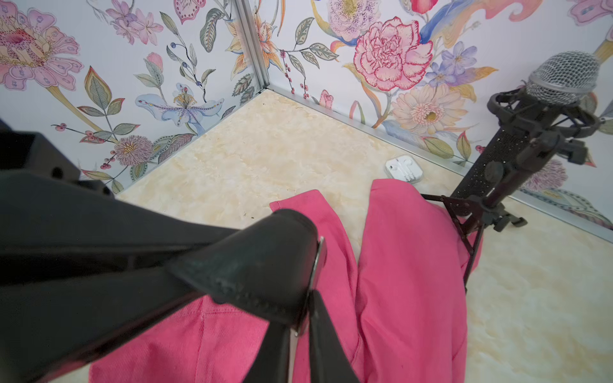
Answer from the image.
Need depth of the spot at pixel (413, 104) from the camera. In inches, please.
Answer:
17.3
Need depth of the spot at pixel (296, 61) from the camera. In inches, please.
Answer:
24.0
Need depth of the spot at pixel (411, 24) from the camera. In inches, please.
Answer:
14.2
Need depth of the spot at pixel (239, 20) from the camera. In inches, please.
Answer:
24.8
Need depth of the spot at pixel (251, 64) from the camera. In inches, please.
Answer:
28.7
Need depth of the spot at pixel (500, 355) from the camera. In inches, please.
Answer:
10.5
